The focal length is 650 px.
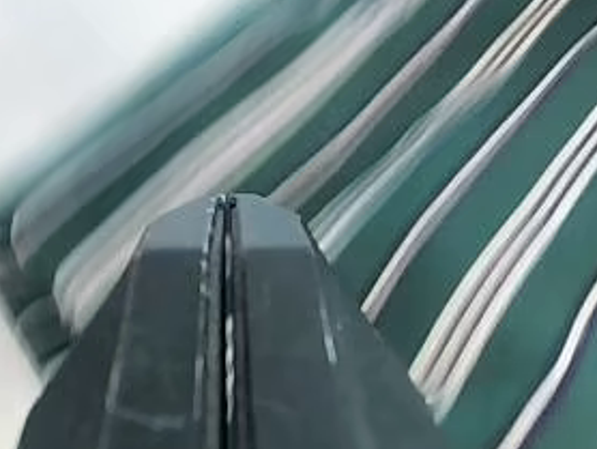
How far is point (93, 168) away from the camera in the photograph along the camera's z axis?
20.1cm

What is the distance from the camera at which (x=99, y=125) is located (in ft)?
0.69

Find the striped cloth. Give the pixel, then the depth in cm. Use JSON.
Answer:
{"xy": [589, 196], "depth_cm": 18.7}

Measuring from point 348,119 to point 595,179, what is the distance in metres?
0.07

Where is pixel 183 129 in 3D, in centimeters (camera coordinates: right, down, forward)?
(-3.8, -3.1, 20.9)

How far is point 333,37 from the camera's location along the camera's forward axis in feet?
0.76

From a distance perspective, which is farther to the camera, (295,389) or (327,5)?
(327,5)

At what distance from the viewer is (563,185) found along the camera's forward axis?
189 millimetres

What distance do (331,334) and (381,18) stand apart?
192 mm

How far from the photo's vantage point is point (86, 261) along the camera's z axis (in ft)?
0.60

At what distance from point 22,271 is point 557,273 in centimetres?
14.4

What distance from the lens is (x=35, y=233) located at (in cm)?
18.9

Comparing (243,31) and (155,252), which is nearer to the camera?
(155,252)

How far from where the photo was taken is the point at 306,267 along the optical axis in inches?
2.82

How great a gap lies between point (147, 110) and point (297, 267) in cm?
15.8

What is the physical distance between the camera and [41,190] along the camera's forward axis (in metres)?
0.20

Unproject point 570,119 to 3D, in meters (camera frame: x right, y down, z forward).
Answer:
(0.079, -0.031, 0.204)
